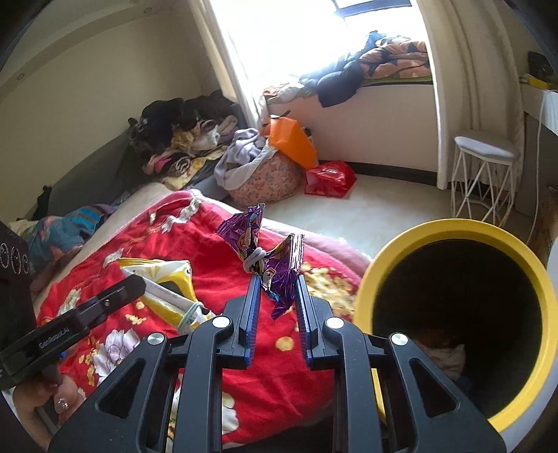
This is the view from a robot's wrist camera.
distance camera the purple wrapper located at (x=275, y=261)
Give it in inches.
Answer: 5.0 inches
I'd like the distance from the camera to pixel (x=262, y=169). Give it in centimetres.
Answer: 138.7 centimetres
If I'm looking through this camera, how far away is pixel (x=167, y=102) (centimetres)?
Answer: 141.1 centimetres
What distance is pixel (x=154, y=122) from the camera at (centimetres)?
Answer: 139.0 centimetres
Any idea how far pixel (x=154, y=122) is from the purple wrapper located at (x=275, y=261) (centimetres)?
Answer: 185.2 centimetres
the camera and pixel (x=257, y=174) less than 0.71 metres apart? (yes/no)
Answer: no
